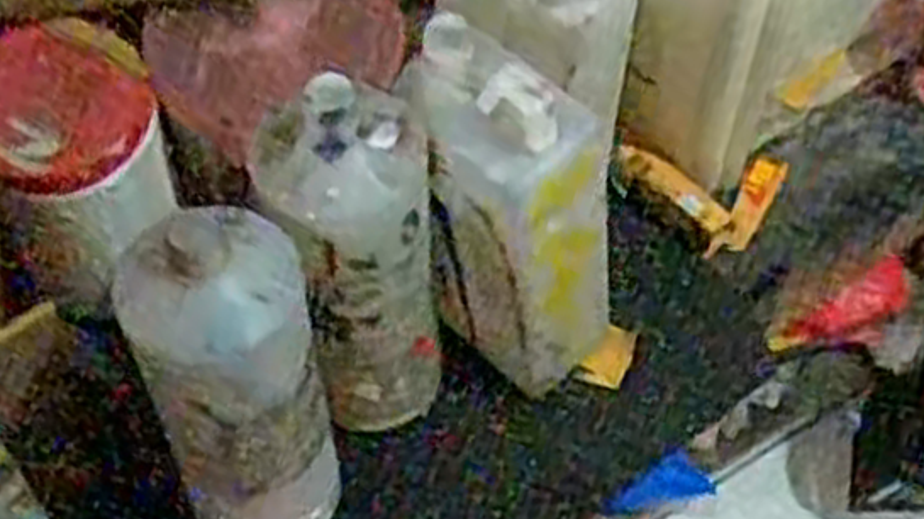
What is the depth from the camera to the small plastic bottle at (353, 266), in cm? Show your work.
Opposite edges: (308, 82), (428, 413)
Physical size across the line of sight ≈ 17.7 cm
Size in pixels = √((428 - 308)² + (413 - 82)²) = 352 px
Focal length ≈ 1360 px
Depth = focal length · physical size / size in pixels = 1360 · 17.7 / 352 = 68.4 cm
